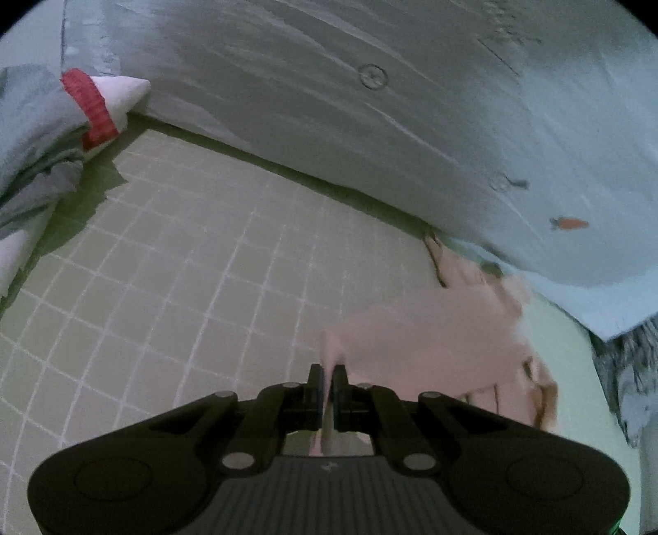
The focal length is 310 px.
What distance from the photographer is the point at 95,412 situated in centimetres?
15.3

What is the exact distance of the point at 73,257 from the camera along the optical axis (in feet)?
0.676

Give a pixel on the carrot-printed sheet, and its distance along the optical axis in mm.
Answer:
(411, 124), 285 mm

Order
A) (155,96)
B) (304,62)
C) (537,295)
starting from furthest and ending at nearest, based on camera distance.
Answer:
(537,295) > (155,96) > (304,62)

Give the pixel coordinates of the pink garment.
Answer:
(432,342)

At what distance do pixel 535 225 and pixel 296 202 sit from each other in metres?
0.330

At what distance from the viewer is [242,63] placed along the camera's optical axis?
26.1cm

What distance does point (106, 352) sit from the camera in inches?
7.13

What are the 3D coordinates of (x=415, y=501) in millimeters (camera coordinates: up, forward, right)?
(-39, 45, 16)

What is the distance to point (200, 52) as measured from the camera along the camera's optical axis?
253 mm

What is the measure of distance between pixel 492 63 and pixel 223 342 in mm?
350

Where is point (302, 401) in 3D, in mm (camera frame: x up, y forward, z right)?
(-37, 98, -9)

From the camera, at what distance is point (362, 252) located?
1.175 feet

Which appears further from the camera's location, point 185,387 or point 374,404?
point 185,387

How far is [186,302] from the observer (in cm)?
23.4

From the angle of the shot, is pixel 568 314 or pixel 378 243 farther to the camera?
pixel 568 314

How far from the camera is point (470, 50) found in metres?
0.198

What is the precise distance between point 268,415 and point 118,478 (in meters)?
0.044

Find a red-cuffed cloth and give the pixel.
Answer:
[89, 109]

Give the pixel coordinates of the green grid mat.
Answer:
(198, 264)

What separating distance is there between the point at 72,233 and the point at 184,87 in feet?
0.741
